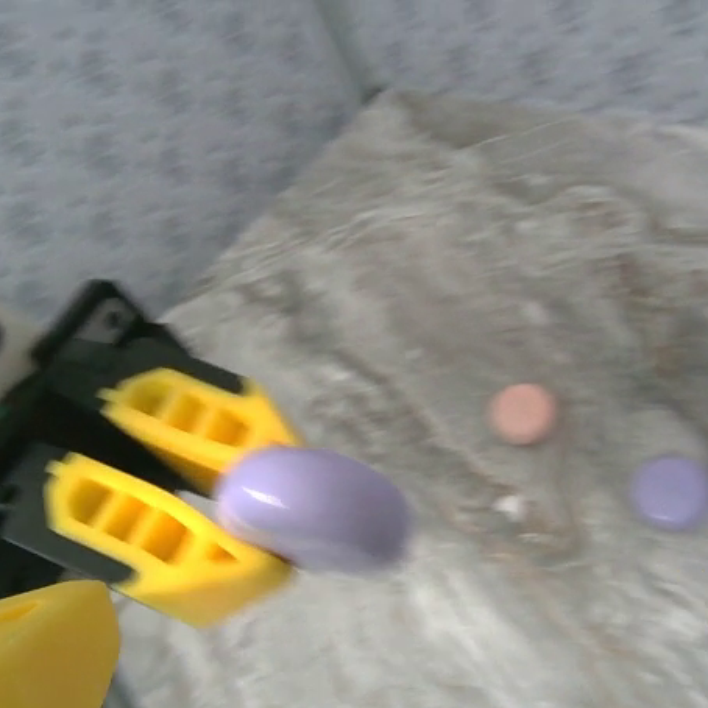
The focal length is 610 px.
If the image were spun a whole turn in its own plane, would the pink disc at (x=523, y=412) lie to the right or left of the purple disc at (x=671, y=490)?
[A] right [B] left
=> B
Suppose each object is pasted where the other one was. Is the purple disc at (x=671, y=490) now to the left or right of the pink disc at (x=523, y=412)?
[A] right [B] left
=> B
